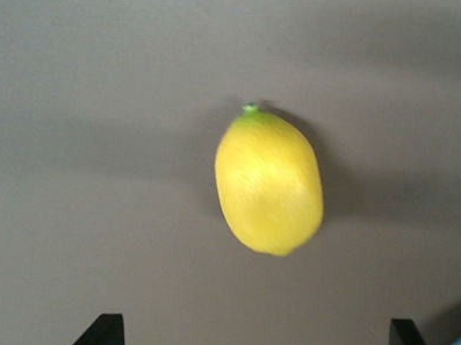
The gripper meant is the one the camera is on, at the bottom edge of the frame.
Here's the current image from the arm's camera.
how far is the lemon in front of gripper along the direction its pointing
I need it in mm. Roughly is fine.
91 millimetres
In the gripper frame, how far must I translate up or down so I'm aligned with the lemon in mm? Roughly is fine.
up: 49 millimetres
